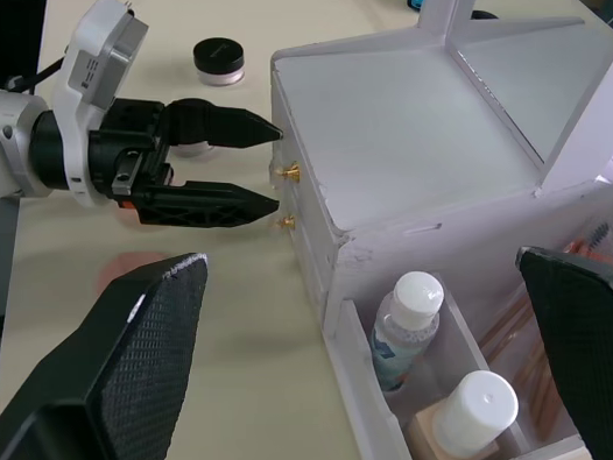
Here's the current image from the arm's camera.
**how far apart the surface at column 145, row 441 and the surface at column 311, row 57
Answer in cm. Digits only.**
29.0

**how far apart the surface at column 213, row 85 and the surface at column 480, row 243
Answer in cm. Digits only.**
33.7

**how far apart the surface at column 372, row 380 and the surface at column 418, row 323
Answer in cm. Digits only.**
4.7

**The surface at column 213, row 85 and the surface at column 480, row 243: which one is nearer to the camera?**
surface at column 480, row 243

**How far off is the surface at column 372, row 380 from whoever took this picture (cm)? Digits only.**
24.2

